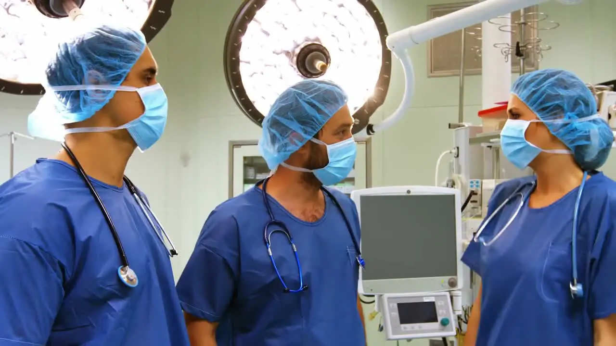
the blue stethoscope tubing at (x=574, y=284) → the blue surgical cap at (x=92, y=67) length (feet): 4
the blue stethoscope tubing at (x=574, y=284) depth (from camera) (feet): 6
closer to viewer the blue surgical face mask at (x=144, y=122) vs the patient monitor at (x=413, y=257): blue surgical face mask
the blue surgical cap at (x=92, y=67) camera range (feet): 5
